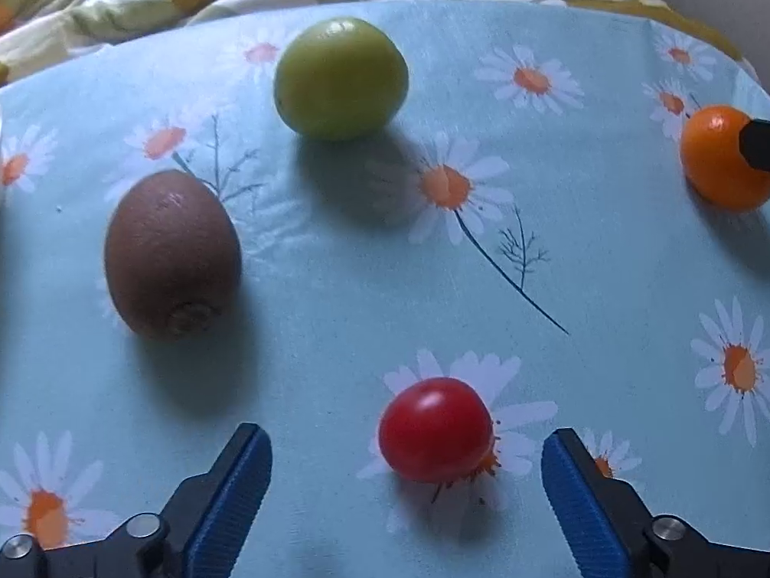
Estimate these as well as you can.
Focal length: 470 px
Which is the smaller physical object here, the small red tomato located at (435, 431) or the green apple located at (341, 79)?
small red tomato
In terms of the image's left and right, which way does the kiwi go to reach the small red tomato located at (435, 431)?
right
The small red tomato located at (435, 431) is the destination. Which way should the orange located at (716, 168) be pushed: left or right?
left
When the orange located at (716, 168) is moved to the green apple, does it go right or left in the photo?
left
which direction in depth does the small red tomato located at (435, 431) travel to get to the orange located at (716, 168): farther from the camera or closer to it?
farther
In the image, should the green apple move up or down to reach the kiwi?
down
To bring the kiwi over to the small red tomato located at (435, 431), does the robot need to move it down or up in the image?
down
